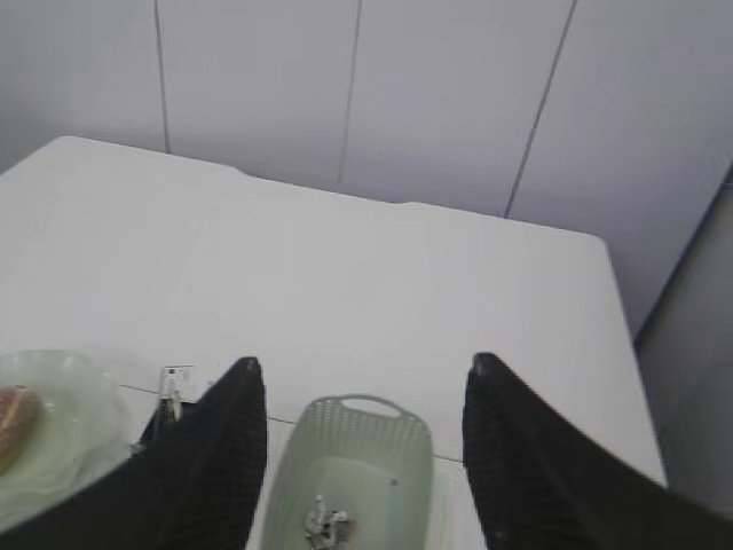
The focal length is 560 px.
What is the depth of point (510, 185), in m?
1.202
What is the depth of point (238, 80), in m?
1.187
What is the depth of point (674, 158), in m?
1.100
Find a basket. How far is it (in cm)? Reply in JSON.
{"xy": [349, 474], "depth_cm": 67.7}
